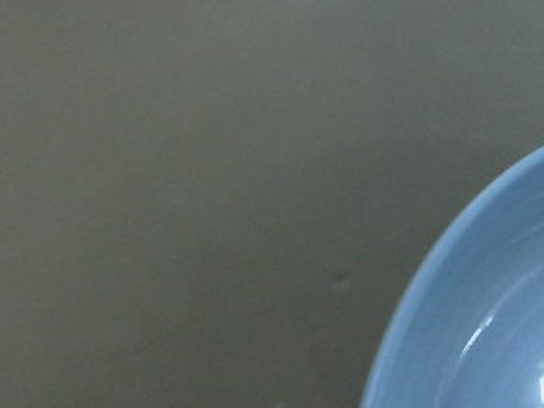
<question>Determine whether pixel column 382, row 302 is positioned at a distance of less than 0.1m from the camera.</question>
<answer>nope</answer>
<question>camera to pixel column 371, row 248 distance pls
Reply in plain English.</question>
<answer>The depth is 0.218m.</answer>
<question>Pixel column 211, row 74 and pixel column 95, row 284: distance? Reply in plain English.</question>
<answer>Best guess: 0.069m.</answer>
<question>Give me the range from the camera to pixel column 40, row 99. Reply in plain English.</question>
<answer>0.204m.</answer>
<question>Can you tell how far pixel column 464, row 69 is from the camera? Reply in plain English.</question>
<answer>I'd say 0.236m.</answer>
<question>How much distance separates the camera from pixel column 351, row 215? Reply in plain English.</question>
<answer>Its depth is about 0.218m.</answer>
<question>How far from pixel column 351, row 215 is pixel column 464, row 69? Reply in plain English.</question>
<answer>About 0.065m apart.</answer>
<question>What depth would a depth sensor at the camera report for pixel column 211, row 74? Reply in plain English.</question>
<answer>Somewhere near 0.216m.</answer>
